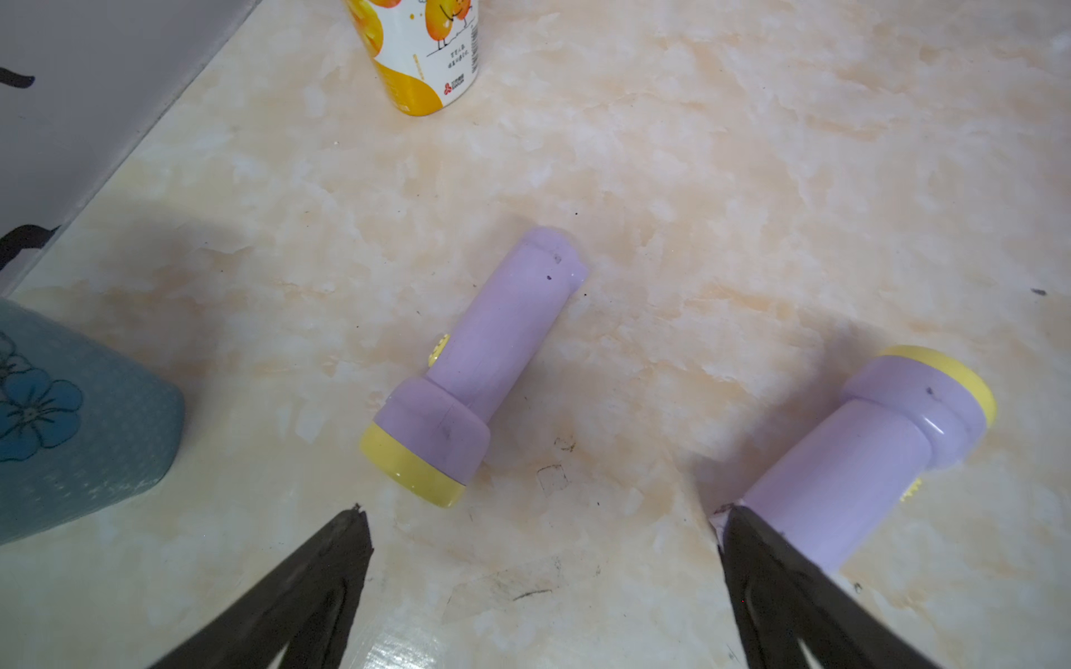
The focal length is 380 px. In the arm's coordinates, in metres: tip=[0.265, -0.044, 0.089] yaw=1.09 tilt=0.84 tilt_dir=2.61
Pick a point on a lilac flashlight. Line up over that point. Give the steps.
Lilac flashlight: at (492, 359)
Where the gripper would land: (529, 509)
Gap right in the image ≈ -0.017 m
Gap up in the image ≈ 0.057 m
Image right, in the arm's axes = (cos(yaw), sin(yaw)) = (cos(1.09), sin(1.09)) = (0.462, 0.887)
Image up, in the arm's axes = (-sin(yaw), cos(yaw)) = (-0.887, 0.462)
Move = gap right * image right + gap up * image up = -0.017 * (0.462, 0.887) + 0.057 * (-0.887, 0.462) = (-0.058, 0.011) m
Goal = tip + move = (0.265, -0.044) + (-0.058, 0.011) = (0.207, -0.033) m
Distance to move = sqrt((-0.058)^2 + 0.011^2) = 0.059 m
Lined up before the move (within 0.02 m)? 0.059 >= 0.02, so no
